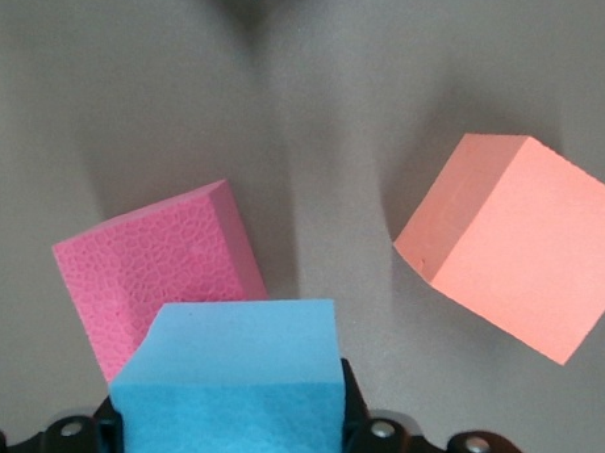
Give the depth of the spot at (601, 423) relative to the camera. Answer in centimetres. around 26.5 cm
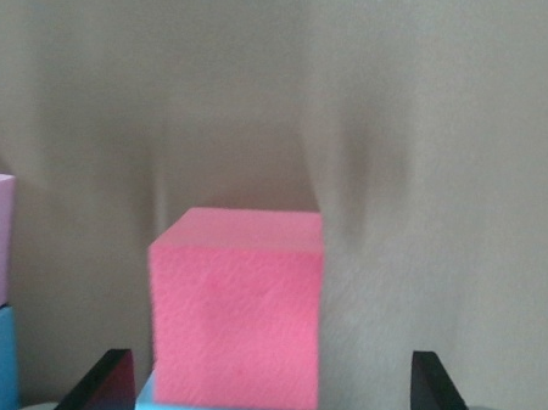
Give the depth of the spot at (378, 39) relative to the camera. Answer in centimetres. around 19.6 cm
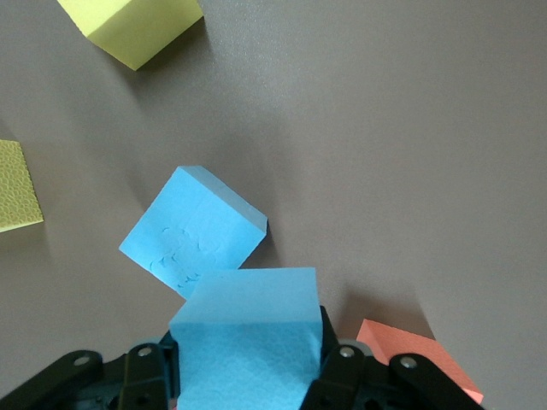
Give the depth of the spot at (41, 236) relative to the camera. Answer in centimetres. around 24.6 cm
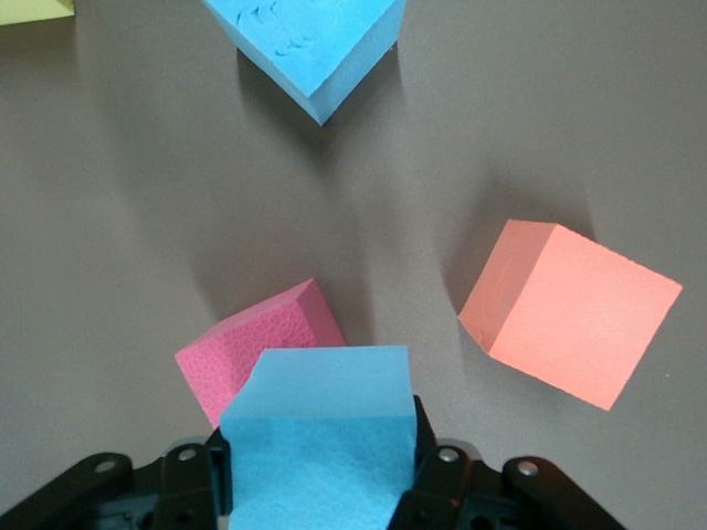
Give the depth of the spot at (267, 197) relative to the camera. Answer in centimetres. around 23.3 cm
